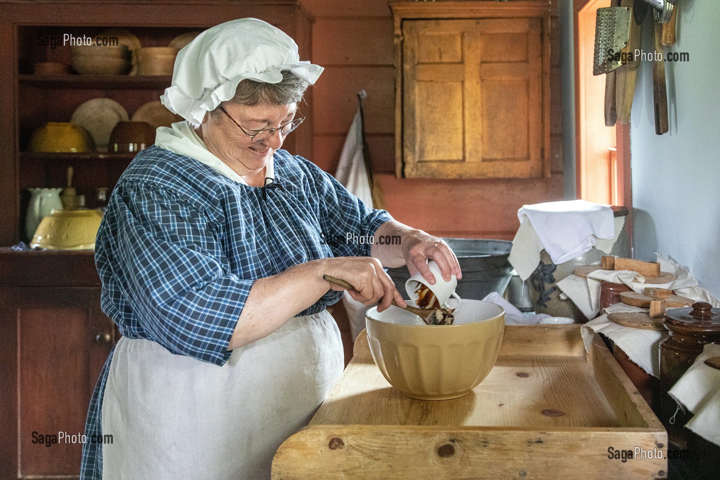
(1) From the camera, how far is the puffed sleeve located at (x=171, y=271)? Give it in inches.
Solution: About 75.0 inches.
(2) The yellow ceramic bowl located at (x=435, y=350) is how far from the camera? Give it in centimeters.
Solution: About 199.3 centimeters.
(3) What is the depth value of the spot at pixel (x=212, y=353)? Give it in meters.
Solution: About 1.910 meters.
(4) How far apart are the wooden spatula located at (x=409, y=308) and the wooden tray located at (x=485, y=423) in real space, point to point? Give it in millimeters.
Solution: About 330 millimeters.
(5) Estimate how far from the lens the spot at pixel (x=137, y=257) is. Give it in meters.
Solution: About 1.943 meters.
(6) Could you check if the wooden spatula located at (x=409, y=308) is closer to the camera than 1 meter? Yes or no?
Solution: No.
